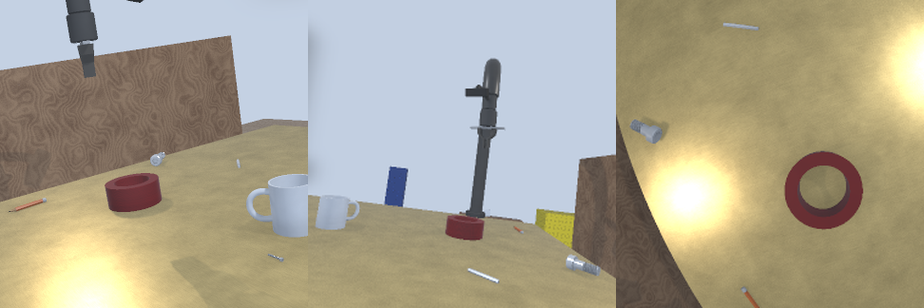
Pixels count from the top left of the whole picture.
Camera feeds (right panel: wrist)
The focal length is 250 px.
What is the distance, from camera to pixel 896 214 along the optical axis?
376mm

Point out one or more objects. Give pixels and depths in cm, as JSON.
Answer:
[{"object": "pencil", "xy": [754, 303], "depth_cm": 42.1}, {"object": "bolt", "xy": [648, 132], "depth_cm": 41.7}]

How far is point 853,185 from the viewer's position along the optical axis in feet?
1.122

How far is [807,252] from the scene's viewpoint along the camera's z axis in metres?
0.406

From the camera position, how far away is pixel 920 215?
0.368m

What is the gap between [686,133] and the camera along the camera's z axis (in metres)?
0.436

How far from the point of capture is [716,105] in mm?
424

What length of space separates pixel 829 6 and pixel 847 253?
434 mm

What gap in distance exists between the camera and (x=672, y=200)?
448 millimetres

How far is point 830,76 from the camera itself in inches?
15.29

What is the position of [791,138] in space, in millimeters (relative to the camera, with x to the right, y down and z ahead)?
(34, -25, 403)

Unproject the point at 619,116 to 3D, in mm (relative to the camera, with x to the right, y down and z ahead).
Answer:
(-312, -95, 463)
